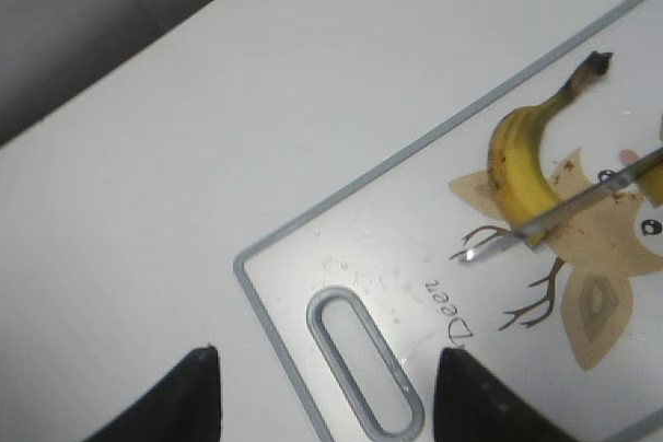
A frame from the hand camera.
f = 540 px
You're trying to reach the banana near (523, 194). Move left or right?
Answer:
Going by the photo, right.
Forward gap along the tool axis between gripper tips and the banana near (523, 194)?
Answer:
21 centimetres ahead.
